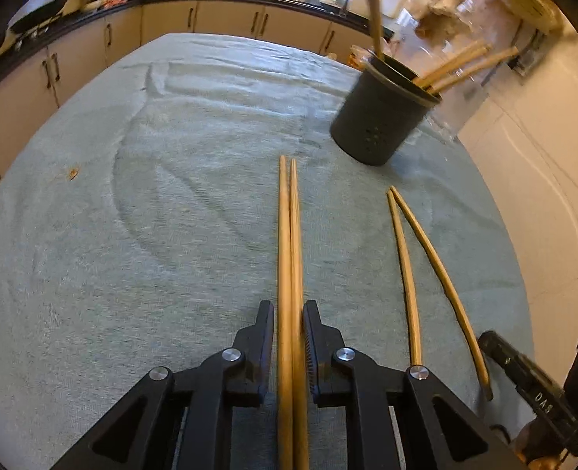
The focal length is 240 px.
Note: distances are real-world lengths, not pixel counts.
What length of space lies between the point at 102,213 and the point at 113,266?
4.1 cm

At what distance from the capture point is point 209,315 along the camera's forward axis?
118 mm

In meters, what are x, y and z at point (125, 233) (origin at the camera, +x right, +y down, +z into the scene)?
(-0.102, -0.002, 0.124)

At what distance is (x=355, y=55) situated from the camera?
934mm

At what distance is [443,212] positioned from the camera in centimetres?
23.7

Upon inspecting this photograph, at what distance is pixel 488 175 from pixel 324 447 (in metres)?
0.678

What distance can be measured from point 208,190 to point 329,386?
0.140 m

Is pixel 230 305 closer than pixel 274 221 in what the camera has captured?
Yes

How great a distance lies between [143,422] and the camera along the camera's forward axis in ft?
0.135

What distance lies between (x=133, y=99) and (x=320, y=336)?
282 mm

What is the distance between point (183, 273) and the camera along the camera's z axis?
125mm

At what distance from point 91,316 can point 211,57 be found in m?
0.373

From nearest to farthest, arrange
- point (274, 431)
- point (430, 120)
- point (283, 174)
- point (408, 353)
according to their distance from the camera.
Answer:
1. point (274, 431)
2. point (408, 353)
3. point (283, 174)
4. point (430, 120)

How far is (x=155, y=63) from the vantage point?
242mm

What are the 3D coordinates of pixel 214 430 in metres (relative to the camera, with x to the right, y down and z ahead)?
(-0.019, 0.049, 0.044)

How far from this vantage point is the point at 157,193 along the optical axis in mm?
145

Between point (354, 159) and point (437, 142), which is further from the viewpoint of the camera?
point (437, 142)

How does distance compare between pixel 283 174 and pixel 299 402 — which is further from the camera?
pixel 283 174

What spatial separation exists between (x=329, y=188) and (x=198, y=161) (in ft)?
0.351

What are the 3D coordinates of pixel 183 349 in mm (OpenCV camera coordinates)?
(-54, 58, 104)

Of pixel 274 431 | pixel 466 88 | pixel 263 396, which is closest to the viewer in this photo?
pixel 263 396

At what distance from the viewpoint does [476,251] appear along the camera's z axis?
0.744 feet

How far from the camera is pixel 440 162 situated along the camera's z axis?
12.10 inches
